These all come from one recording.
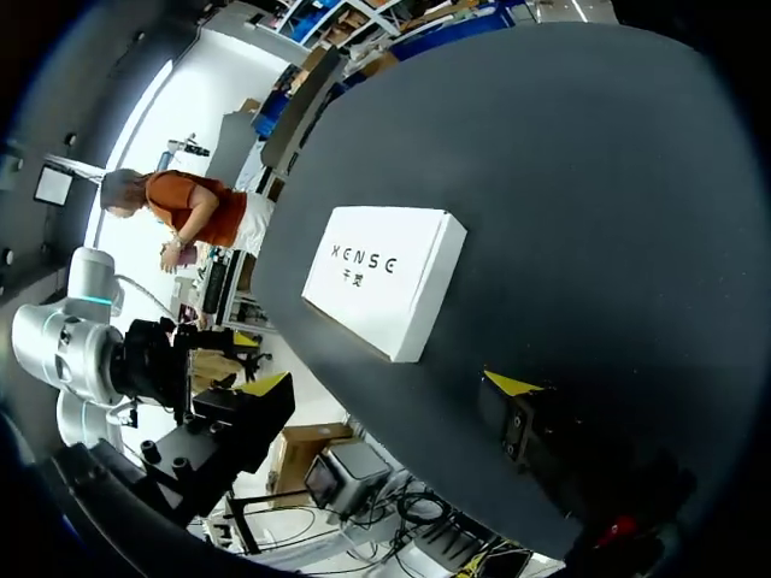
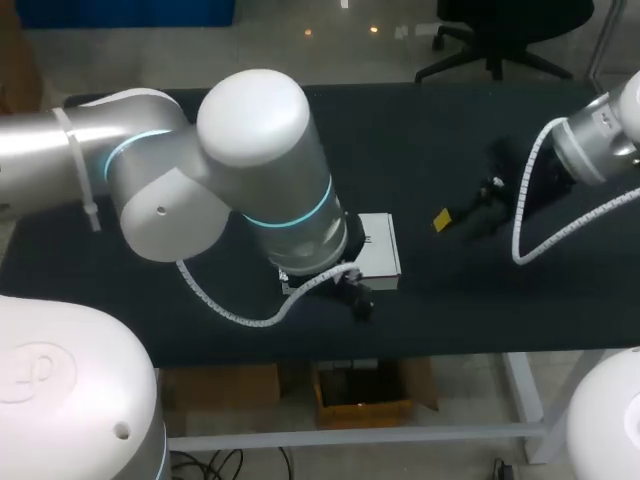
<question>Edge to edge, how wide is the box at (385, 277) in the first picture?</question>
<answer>5.3 in</answer>
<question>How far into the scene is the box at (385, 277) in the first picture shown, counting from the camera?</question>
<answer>9.5 in</answer>
